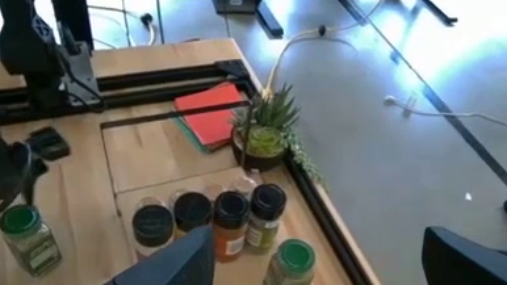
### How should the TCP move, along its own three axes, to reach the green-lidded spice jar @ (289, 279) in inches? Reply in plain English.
Getting the fingertips onto the green-lidded spice jar @ (289, 279) requires moving 0.1 inches to the left, 9.0 inches down and 12.4 inches forward.

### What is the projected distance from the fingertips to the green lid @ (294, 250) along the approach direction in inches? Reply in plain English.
Ignoring sideways offset, the green lid @ (294, 250) is ahead of the fingertips along the gripper's pointing direction by 12.9 inches.

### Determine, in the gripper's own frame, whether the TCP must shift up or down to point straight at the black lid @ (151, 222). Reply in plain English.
For pointing at the black lid @ (151, 222), the required vertical shift in the gripper frame is down.

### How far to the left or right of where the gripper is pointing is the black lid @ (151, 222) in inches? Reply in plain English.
The left-right offset of the black lid @ (151, 222) with respect to the end effector is 6.1 inches to the left.

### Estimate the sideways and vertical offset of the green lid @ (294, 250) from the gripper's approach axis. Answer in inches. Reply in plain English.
In the end effector's frame, pointing the fingers straight at the green lid @ (294, 250) calls for a shift of 0.1 inches to the right and 7.9 inches down.

